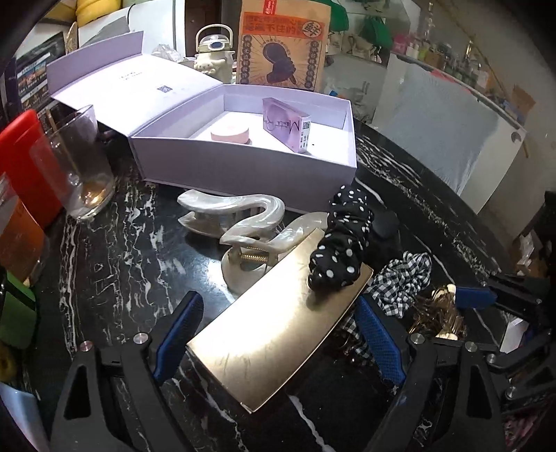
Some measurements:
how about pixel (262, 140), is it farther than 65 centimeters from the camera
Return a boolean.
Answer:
false
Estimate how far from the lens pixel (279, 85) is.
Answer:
30.9 centimeters
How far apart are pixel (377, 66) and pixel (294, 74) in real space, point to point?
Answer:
204.6 centimeters
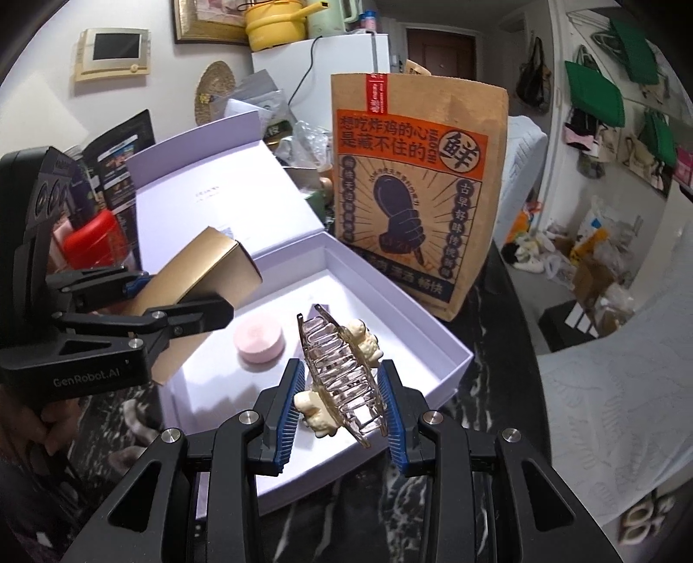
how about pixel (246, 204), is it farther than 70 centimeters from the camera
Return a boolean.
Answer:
false
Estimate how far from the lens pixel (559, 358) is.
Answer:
46.9 centimeters
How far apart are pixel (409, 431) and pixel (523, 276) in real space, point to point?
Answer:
171.9 centimeters
